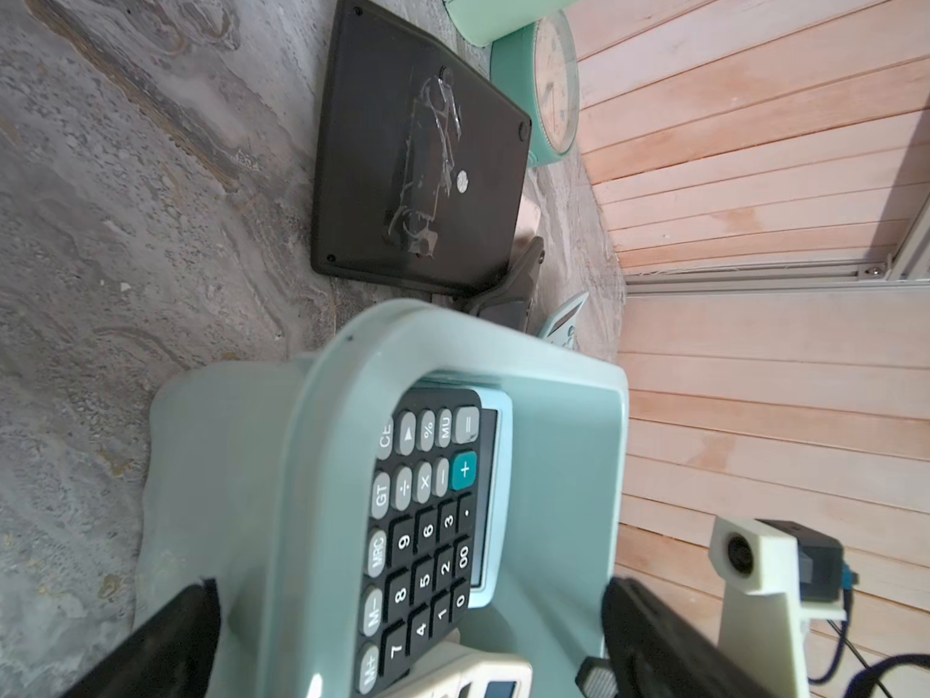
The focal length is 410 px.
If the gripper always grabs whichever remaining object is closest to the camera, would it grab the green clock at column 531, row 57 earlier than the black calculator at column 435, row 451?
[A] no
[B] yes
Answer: [A] no
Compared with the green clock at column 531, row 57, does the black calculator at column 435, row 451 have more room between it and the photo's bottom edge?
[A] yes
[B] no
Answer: [B] no
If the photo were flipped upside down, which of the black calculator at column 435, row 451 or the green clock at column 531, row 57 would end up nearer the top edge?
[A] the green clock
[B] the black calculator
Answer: [B] the black calculator
